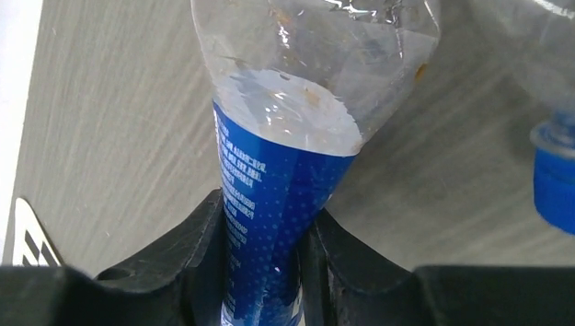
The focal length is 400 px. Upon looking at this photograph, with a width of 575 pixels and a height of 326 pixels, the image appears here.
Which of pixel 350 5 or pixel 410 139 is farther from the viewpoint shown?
pixel 410 139

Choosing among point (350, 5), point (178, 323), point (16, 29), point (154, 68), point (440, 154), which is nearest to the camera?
point (178, 323)

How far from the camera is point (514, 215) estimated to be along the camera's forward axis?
0.410 ft

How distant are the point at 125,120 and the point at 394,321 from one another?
0.792ft

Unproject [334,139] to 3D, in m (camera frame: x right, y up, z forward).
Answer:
(0.011, 0.006, 0.095)

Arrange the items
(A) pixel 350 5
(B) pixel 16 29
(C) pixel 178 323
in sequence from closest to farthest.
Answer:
(C) pixel 178 323 → (A) pixel 350 5 → (B) pixel 16 29

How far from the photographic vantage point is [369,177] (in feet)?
0.500

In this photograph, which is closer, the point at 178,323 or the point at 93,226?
the point at 178,323

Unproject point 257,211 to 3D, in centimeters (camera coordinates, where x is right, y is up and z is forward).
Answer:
(-0.8, -1.3, 10.6)

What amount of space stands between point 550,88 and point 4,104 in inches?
16.82

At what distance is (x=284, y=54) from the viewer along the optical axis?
0.092m

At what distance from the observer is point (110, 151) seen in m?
0.274

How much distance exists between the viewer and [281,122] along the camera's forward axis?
0.092m

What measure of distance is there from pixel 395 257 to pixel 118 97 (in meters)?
0.190

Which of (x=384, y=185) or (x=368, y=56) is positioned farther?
(x=384, y=185)

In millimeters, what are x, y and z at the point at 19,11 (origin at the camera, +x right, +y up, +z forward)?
(-204, 115, 290)

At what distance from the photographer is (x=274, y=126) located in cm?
9.2

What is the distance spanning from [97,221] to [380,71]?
0.304 m

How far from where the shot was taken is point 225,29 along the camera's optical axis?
0.094 m

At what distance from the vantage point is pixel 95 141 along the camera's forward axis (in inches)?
11.20

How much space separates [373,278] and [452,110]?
73mm

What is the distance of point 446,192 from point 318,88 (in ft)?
0.225

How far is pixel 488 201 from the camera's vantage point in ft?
0.421
